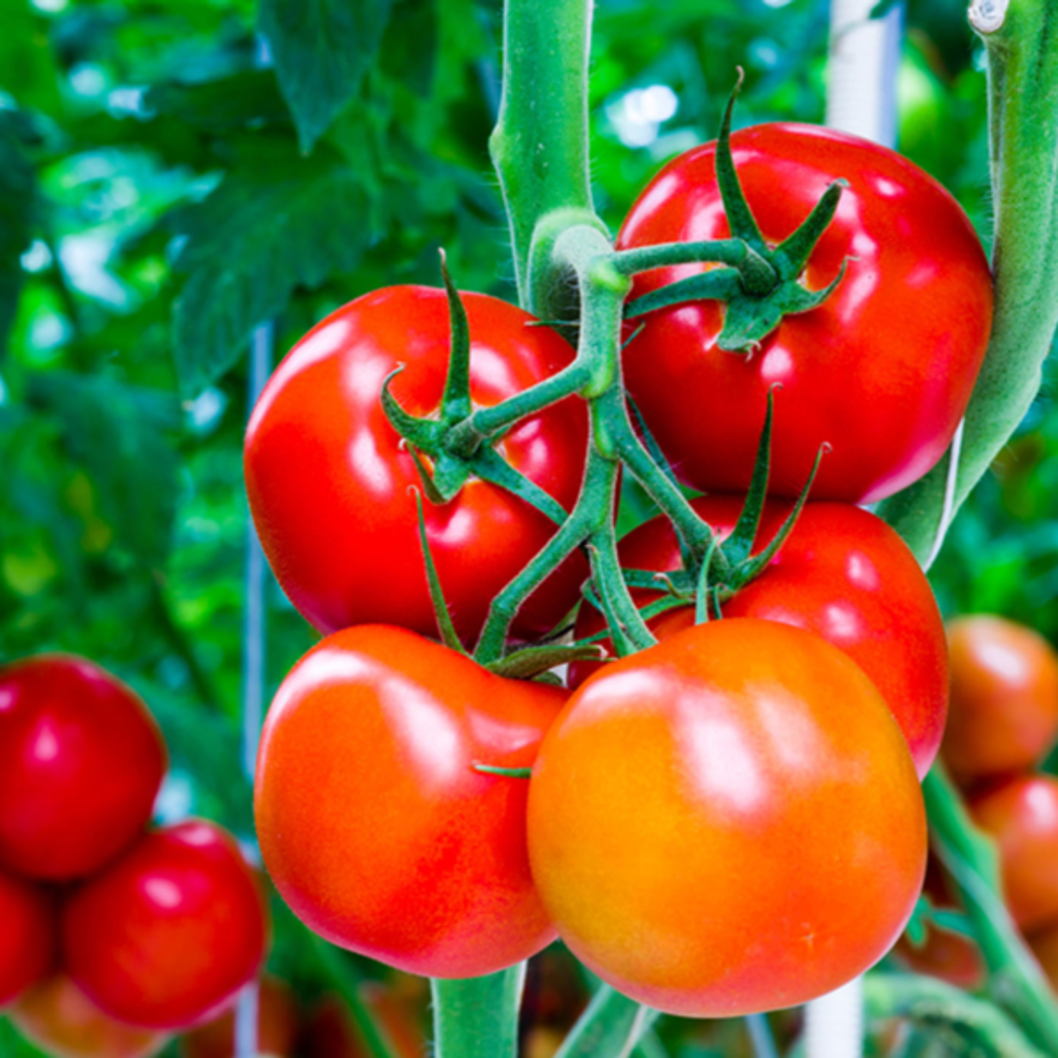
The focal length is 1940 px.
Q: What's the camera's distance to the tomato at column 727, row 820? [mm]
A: 304
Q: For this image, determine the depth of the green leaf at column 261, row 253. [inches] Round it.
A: 22
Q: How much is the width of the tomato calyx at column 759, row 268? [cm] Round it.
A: 5
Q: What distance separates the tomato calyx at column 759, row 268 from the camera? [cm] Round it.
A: 34
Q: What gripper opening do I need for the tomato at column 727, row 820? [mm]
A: 62
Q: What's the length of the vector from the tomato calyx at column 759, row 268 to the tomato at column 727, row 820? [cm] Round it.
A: 10
